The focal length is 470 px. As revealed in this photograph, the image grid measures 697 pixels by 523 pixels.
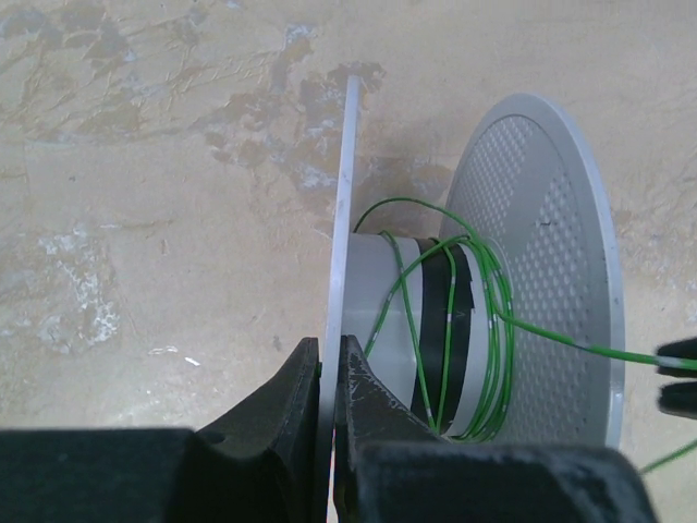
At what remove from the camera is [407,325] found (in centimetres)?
16.0

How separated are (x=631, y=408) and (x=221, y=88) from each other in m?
0.342

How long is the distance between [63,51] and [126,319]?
179mm

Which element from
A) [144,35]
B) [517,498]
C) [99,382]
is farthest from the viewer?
[144,35]

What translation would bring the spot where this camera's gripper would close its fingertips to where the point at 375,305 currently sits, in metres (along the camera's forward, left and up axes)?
(0.012, -0.014, 0.011)

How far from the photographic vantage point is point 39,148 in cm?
29.8

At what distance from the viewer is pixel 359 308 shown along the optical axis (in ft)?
0.520

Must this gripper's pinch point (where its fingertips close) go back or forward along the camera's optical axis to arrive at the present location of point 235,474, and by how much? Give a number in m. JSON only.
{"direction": "back", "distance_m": 0.105}

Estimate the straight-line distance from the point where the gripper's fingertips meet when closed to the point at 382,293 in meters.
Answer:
0.027

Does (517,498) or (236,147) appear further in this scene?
(236,147)

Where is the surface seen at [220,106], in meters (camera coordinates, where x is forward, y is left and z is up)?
(0.307, 0.084, 0.101)

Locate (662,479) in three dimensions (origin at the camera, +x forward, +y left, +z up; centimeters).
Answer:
(29.9, -20.6, -14.3)

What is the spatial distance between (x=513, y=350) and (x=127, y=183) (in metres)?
0.254

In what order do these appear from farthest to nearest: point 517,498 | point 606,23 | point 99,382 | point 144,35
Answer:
point 606,23
point 144,35
point 99,382
point 517,498

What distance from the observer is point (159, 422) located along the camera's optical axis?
285mm

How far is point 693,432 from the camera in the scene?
0.303m

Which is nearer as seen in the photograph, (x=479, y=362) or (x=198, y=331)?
(x=479, y=362)

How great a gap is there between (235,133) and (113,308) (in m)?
0.134

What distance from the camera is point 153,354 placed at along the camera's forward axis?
0.947 feet

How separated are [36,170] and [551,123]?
0.302m

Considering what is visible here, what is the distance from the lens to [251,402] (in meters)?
0.092

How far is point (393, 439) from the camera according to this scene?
0.245 ft

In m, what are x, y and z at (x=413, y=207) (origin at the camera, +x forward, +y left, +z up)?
(0.308, -0.043, 0.035)

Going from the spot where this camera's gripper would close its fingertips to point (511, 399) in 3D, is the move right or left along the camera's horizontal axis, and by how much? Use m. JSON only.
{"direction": "right", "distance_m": 0.060}

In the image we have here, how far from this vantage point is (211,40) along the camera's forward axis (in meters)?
0.312

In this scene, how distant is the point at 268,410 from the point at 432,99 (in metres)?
0.277

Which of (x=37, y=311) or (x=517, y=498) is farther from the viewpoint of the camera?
(x=37, y=311)
